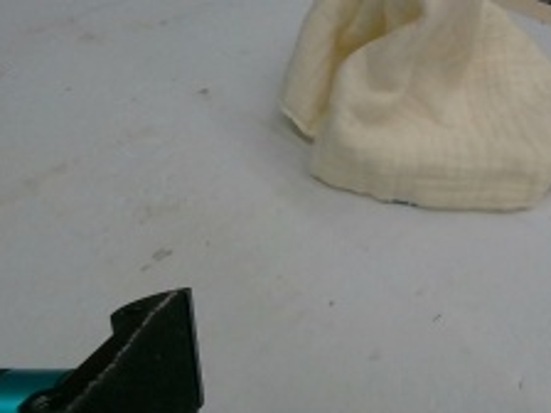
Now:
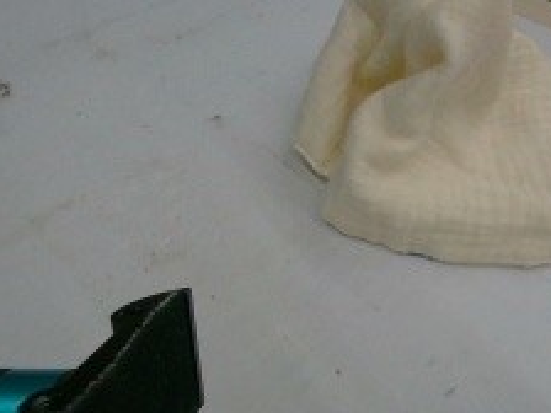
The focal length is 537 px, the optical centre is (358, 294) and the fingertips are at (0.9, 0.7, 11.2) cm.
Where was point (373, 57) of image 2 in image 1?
[355, 23]
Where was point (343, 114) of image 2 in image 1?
[327, 76]
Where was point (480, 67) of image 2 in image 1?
[455, 25]
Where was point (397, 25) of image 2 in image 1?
out of view
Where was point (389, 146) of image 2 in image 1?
[373, 98]
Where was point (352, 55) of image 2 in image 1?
[335, 20]
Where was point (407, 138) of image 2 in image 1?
[389, 91]
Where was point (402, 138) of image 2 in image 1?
[384, 91]
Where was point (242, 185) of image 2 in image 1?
[231, 148]
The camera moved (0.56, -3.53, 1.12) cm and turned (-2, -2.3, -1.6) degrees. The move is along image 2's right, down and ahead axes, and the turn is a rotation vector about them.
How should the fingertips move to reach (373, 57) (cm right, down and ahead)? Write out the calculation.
In image 1: (355, 23)
Lens distortion: small
Without the rotation = (355, 23) rotated by (2, 2.3, 1.6) degrees = (385, -1)
Shift in y = -1 - 57 = -58 px
Pixels from centre = -1 - 294 = -295 px
Depth = (focal length * move down - pixels from centre * move ahead) / shift = (537 * (-3.53) - (-295) * 1.12) / (-58) = (-1895.61 - (-330.4)) / (-58) = -1565.21 / (-58) = 27.0 cm
Right of the camera = (x - centre x) * depth / focal length = (373 - 358) * 27.0 / 537 = 0.8 cm
Down from the camera = (y - centre y) * depth / focal length = (57 - 294) * 27.0 / 537 = -11.9 cm
From the fingertips = (right, down, depth) - fingertips = (0.8, -11.9, 27.0) - (0.9, 0.7, 11.2) = (-0.1, -12.6, 15.8) cm
Between the fingers? no
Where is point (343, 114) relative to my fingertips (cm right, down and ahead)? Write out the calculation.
In image 1: (327, 76)
Lens distortion: small
Without the rotation = (327, 76) rotated by (2, 2.3, 1.6) degrees = (355, 54)
Shift in y = 54 - 114 = -60 px
Pixels from centre = 54 - 294 = -240 px
Depth = (focal length * move down - pixels from centre * move ahead) / shift = (537 * (-3.53) - (-240) * 1.12) / (-60) = (-1895.61 - (-268.8)) / (-60) = -1626.81 / (-60) = 27.1 cm
Right of the camera = (x - centre x) * depth / focal length = (343 - 358) * 27.1 / 537 = -0.8 cm
Down from the camera = (y - centre y) * depth / focal length = (114 - 294) * 27.1 / 537 = -9.1 cm
From the fingertips = (right, down, depth) - fingertips = (-0.8, -9.1, 27.1) - (0.9, 0.7, 11.2) = (-1.7, -9.8, 15.9) cm
Between the fingers? no
